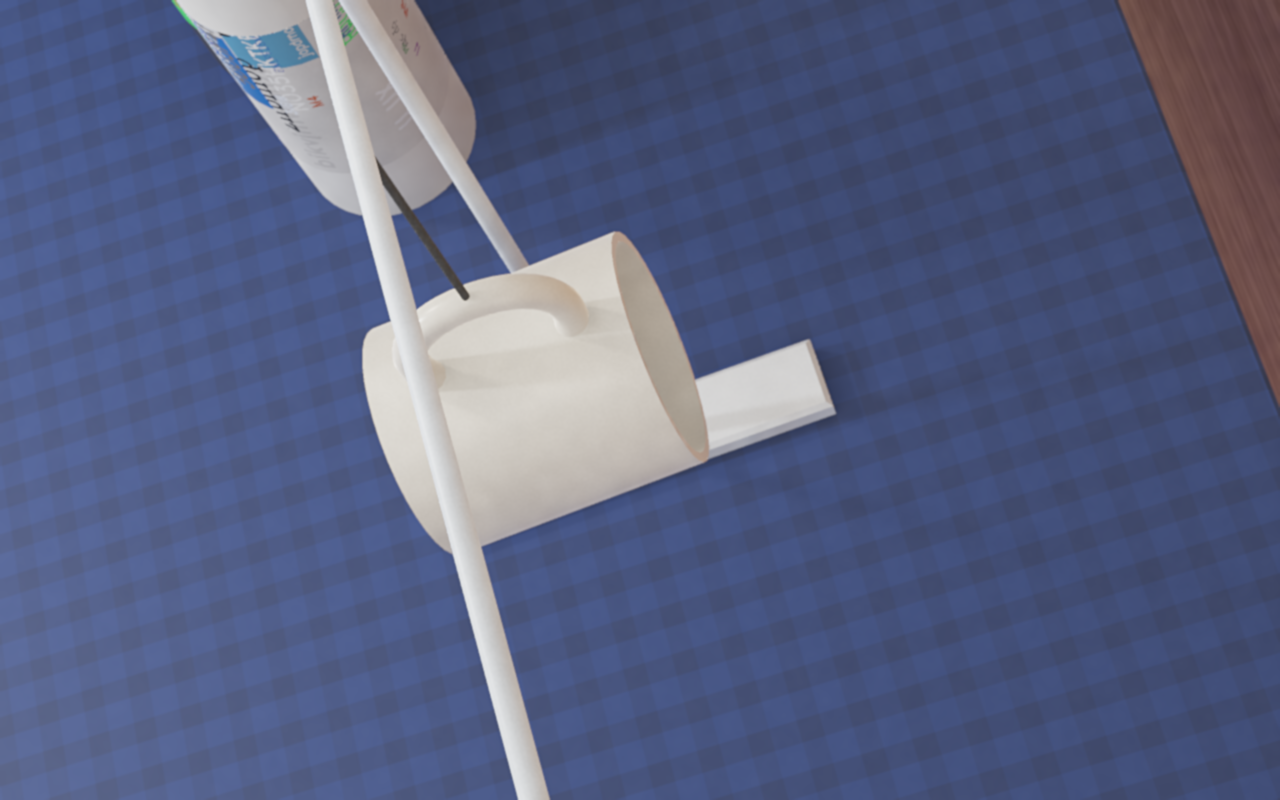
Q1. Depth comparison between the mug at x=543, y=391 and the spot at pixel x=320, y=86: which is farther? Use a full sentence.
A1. Of the mug at x=543, y=391 and the spot at pixel x=320, y=86, the one sitting further away is the spot at pixel x=320, y=86.

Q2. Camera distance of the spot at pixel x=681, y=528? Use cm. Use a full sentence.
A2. The spot at pixel x=681, y=528 has a depth from the camera of 93 cm.

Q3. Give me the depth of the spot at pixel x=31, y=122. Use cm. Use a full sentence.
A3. The depth of the spot at pixel x=31, y=122 is 106 cm.

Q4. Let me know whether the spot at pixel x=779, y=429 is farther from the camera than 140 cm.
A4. no

